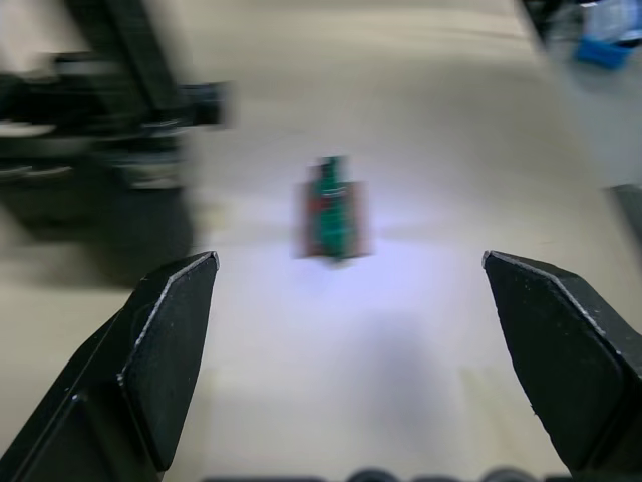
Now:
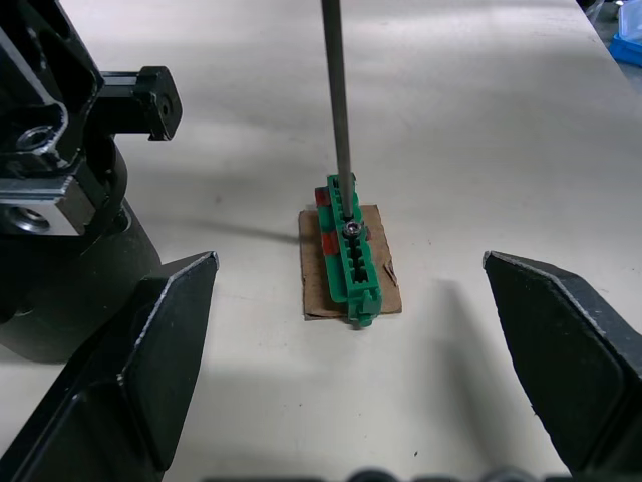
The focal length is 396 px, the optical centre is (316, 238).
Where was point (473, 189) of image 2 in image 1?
[429, 163]
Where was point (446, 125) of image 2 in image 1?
[410, 114]
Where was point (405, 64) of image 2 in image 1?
[379, 65]
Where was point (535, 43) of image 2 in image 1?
[483, 50]
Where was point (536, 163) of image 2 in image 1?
[476, 144]
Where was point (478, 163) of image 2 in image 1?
[433, 144]
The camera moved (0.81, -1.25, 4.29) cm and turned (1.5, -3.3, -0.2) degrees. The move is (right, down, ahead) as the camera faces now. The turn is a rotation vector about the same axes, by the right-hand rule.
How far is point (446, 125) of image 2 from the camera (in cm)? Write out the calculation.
Same point in image 1: (410, 114)
Lens distortion: small
With the camera's turn undone = (410, 114) rotated by (-1.5, 3.3, 0.2) degrees = (434, 124)
Parallax in x = 434 − 446 = -12 px
Pixels from centre = 434 − 316 = 118 px
Depth = (focal length × move right − pixels from centre × move ahead) ÷ parallax = (396 × 0.81 − 118 × 4.29) ÷ (-12) = (320.76 − 506.22) ÷ (-12) = -185.46 ÷ (-12) = 15.5 cm
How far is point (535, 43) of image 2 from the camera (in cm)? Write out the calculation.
Same point in image 1: (483, 50)
Lens distortion: small
With the camera's turn undone = (483, 50) rotated by (-1.5, 3.3, 0.2) degrees = (509, 58)
Parallax in x = 509 − 535 = -26 px
Pixels from centre = 509 − 316 = 193 px
Depth = (focal length × move right − pixels from centre × move ahead) ÷ parallax = (396 × 0.81 − 193 × 4.29) ÷ (-26) = (320.76 − 827.97) ÷ (-26) = -507.21 ÷ (-26) = 19.5 cm
